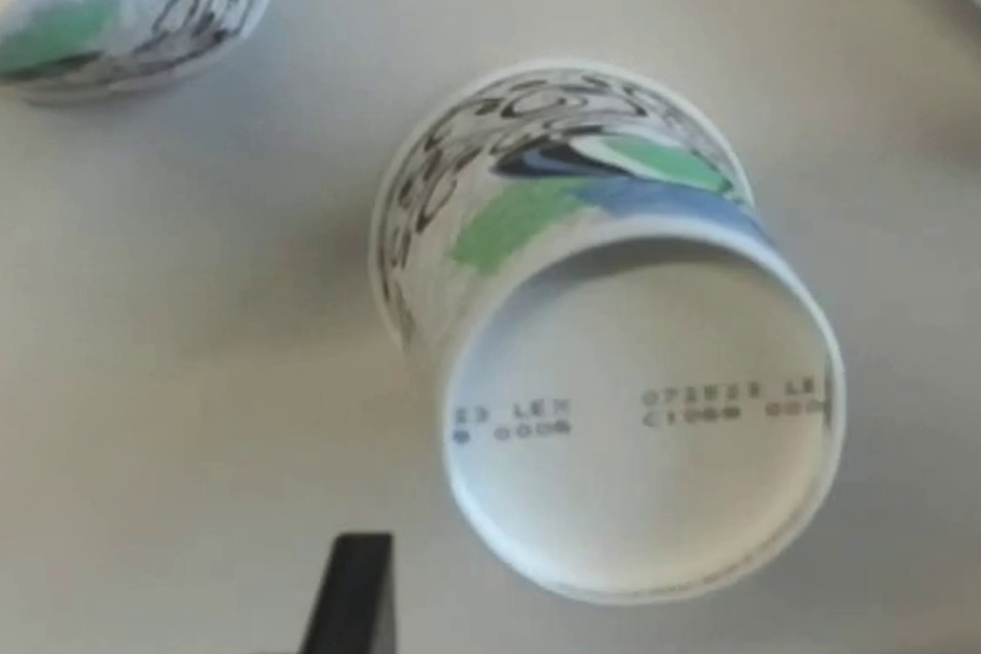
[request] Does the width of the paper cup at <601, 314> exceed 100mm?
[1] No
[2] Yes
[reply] 1
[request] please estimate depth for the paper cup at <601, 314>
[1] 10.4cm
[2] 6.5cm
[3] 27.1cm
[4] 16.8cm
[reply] 4
